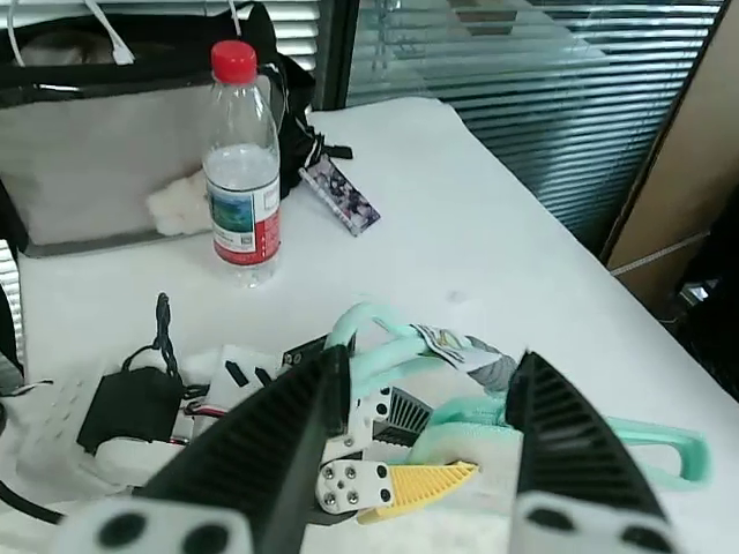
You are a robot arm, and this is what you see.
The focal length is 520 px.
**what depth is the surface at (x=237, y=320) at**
487 millimetres

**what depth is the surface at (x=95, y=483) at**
308 millimetres

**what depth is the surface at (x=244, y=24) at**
492 millimetres

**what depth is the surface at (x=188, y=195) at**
498 millimetres

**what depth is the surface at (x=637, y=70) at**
1033 millimetres

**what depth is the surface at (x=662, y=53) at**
1027 millimetres

